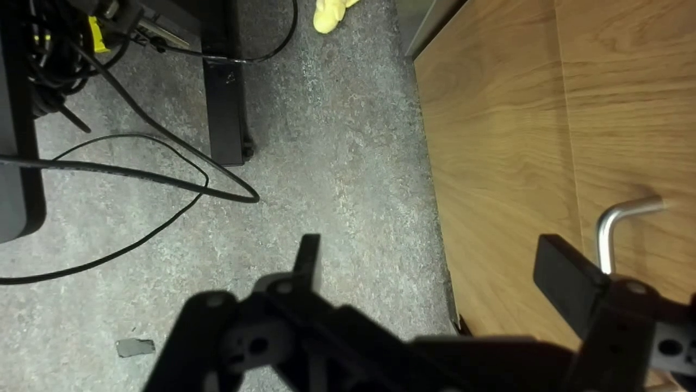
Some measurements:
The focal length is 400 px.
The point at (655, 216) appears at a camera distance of 0.203 meters.
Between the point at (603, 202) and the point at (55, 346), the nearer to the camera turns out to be the point at (603, 202).
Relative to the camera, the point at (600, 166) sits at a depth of 0.240 meters.
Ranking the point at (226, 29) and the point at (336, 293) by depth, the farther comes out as the point at (336, 293).
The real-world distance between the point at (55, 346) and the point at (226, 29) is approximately 0.871 meters.
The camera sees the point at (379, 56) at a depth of 0.850 meters.
